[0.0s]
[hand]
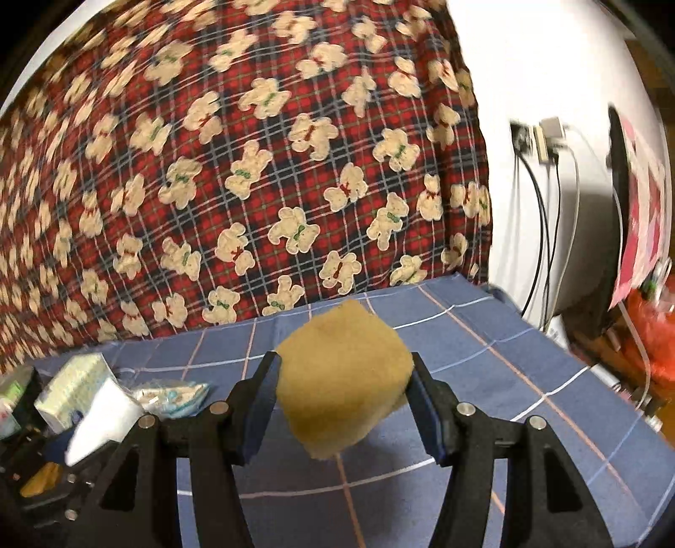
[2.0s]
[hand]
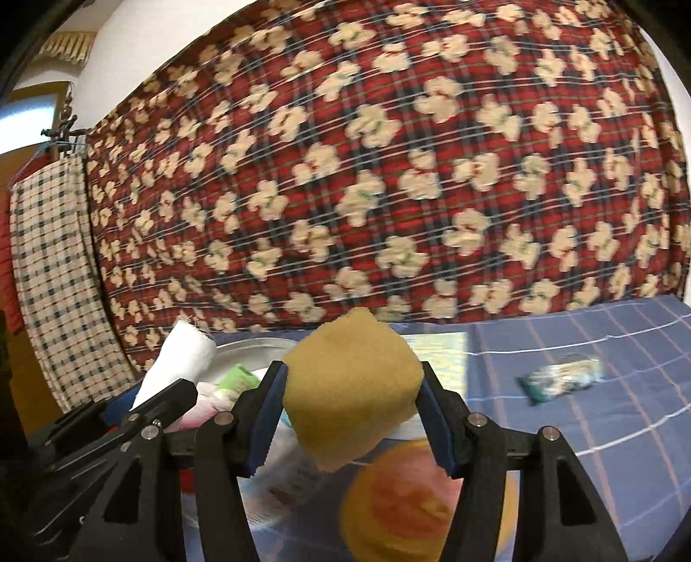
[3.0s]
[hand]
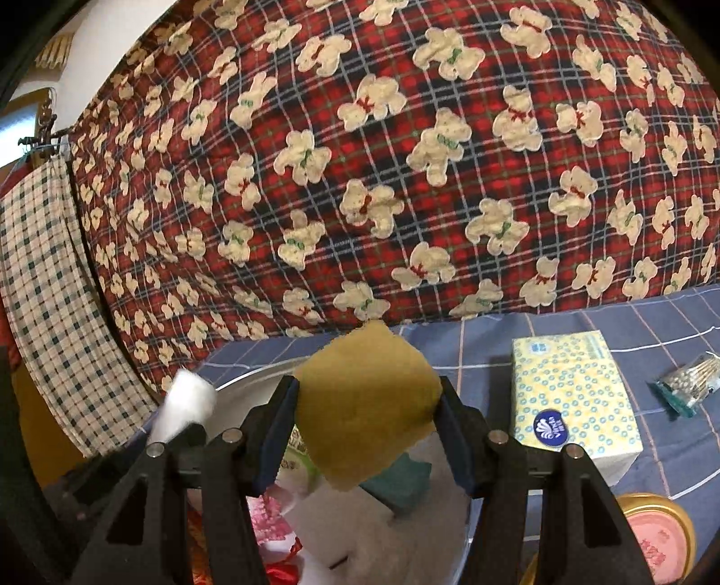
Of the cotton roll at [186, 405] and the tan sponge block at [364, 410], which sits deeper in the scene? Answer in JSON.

{"value": "cotton roll"}

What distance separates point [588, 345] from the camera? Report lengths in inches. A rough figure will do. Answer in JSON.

{"value_in": 7}

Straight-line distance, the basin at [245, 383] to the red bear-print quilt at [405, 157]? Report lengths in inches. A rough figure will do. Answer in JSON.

{"value_in": 12}

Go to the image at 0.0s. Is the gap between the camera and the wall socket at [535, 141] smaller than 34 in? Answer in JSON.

{"value": true}

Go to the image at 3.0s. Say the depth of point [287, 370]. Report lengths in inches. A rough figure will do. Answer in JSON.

{"value_in": 11}

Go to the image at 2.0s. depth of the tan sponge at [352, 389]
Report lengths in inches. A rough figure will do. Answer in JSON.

{"value_in": 4}

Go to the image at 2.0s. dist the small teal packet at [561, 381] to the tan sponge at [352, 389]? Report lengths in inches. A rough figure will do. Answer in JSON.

{"value_in": 10}

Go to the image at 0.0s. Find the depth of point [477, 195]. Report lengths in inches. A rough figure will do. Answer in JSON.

{"value_in": 14}

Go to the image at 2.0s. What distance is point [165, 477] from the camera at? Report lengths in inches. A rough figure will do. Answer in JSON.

{"value_in": 2}

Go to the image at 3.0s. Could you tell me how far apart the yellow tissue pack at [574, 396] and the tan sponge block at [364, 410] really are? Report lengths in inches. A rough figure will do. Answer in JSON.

{"value_in": 6}

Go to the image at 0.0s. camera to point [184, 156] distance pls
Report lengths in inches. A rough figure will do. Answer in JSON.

{"value_in": 11}

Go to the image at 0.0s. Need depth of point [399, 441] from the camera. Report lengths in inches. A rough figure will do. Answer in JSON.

{"value_in": 7}

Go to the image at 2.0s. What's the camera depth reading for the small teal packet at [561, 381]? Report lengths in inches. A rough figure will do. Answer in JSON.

{"value_in": 8}

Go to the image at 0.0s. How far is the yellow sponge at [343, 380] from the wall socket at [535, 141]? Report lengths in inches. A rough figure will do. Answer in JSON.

{"value_in": 25}

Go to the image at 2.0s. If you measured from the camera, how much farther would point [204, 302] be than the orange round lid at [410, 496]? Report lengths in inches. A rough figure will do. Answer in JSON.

{"value_in": 18}

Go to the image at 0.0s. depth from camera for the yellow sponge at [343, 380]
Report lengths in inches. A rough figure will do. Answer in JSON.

{"value_in": 4}

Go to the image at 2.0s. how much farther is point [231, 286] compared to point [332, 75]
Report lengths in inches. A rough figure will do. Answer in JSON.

{"value_in": 7}

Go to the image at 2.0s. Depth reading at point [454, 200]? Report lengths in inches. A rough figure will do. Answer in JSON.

{"value_in": 14}

